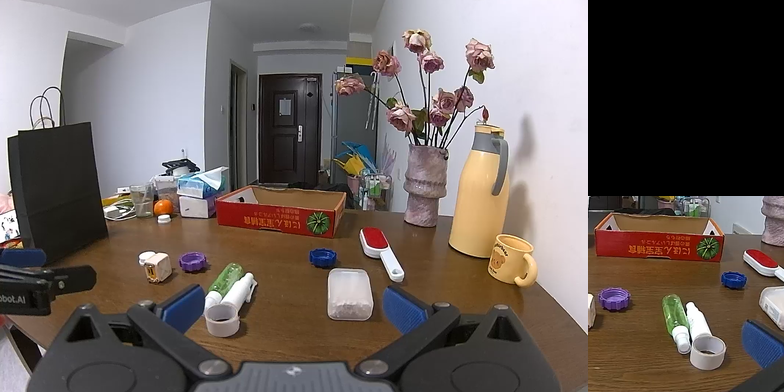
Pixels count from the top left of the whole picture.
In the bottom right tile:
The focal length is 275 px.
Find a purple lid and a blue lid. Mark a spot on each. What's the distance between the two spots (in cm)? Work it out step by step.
Purple lid: pixel (613, 298), depth ≈ 48.0 cm
Blue lid: pixel (734, 279), depth ≈ 57.3 cm
Difference across the image ≈ 24.5 cm
Depth difference = 57.3 - 48.0 = 9.3 cm
Distance = √(difference across the image² + depth difference²) = √(24.5² + 9.3²) = 26.2 cm
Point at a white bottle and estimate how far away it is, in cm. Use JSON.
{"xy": [697, 322], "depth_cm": 39.2}
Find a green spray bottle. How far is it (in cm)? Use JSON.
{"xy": [676, 317], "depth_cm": 40.5}
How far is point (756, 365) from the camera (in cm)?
33.4
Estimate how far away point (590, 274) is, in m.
0.60
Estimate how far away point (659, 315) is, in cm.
45.4
